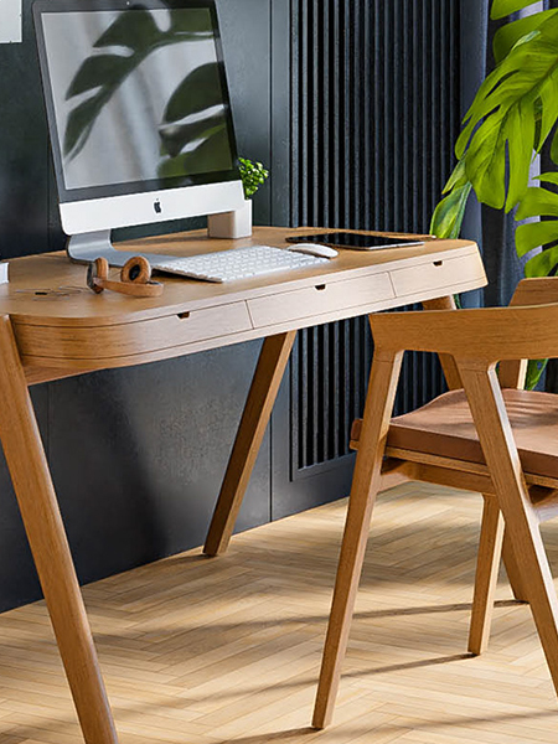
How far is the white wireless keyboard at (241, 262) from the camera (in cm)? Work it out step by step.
Opposite edges: (154, 269), (327, 260)
Physical size ≈ 32.4 cm
Size in pixels = √((327 − 154)² + (269 − 260)²) = 173 px
Focal length ≈ 2580 px
Depth = focal length × physical size / size in pixels = 2580 × 32.4 / 173 = 483.2 cm
